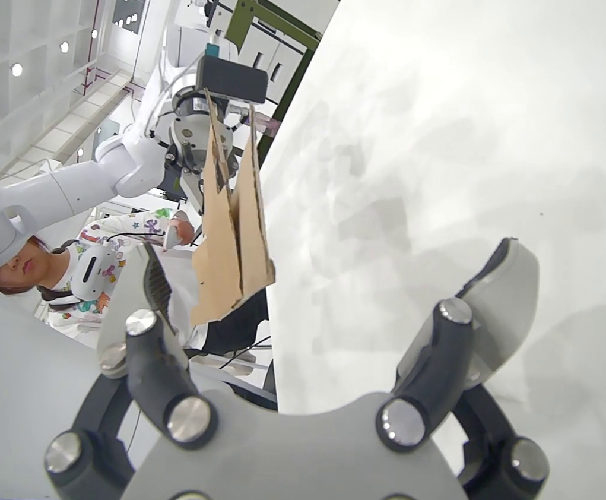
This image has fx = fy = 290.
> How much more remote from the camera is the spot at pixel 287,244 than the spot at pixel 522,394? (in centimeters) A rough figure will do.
34 centimeters
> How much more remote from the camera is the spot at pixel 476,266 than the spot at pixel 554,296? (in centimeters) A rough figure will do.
4 centimeters
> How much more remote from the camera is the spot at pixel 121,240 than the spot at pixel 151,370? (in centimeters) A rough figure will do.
83 centimeters
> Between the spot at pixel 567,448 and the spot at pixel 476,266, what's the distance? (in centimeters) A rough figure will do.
11 centimeters
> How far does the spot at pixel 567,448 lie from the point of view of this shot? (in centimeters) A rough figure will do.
13 centimeters
